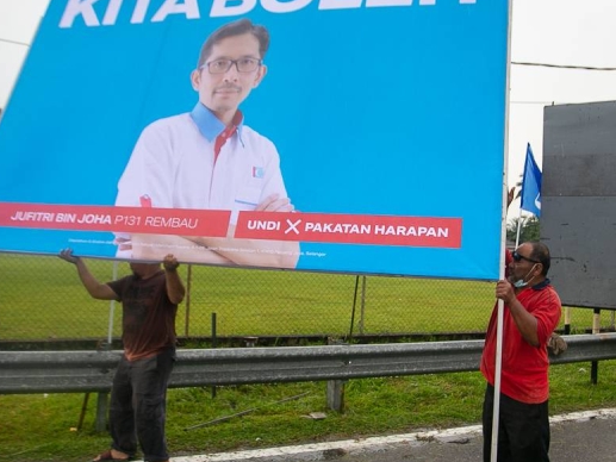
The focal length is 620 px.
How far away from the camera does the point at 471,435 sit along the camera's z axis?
4.93 meters

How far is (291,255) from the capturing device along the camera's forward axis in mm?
2922

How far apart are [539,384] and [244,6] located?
2.59m

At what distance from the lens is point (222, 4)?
349cm

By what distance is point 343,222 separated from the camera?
2.89 metres

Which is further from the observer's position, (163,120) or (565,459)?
(565,459)

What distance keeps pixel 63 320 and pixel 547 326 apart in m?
8.76

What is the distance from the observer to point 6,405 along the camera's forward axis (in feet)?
19.3

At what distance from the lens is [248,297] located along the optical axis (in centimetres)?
1514

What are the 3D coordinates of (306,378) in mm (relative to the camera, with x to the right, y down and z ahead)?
(7, 1169, 5026)

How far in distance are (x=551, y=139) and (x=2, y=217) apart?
19.4 ft

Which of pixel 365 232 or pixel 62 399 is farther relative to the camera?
pixel 62 399

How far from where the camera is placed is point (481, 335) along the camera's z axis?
9248mm

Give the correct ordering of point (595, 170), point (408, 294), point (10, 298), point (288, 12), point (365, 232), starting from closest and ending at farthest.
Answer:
point (365, 232), point (288, 12), point (595, 170), point (10, 298), point (408, 294)

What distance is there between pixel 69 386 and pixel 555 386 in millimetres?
4983

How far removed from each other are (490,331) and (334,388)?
2.30 metres

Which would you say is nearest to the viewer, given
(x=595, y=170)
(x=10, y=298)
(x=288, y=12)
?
(x=288, y=12)

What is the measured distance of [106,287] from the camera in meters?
4.09

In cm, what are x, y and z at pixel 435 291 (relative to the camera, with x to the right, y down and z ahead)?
(415, 193, 1975)

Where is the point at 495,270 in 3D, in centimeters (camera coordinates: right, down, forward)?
(81, 17, 262)

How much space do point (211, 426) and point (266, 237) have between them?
2.68 metres

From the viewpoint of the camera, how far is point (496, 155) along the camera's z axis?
2.72 meters

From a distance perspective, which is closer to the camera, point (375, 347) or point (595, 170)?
point (375, 347)
